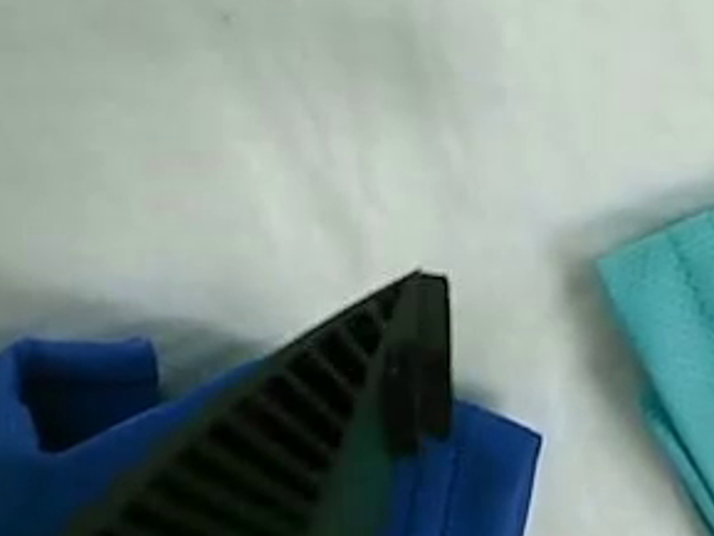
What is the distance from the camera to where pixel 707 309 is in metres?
0.171

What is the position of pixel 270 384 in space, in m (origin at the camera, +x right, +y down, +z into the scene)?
(-0.008, 0.011, 0.112)

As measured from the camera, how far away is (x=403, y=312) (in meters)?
0.124

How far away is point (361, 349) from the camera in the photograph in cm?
12.0

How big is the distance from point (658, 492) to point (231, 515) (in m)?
0.114

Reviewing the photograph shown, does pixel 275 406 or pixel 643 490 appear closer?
pixel 275 406

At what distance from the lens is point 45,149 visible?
175 millimetres

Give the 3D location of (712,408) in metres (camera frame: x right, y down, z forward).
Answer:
(0.057, 0.023, 0.178)

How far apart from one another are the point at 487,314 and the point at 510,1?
52mm

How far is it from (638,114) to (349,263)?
0.167 ft

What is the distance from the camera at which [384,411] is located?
0.389 feet

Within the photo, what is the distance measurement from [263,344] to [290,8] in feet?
0.187

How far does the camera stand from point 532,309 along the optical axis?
0.178m

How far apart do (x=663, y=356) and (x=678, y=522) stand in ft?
0.118

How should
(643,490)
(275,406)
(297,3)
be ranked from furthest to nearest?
1. (643,490)
2. (297,3)
3. (275,406)

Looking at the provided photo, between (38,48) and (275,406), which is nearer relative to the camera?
(275,406)

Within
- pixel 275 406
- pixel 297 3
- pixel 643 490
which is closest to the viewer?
pixel 275 406

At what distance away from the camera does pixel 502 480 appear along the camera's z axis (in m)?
0.182

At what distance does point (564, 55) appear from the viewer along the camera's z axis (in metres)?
0.157

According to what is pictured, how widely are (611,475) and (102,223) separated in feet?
0.306

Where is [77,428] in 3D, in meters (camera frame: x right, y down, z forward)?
(-0.042, 0.024, 0.182)

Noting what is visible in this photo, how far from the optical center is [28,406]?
17.5 cm
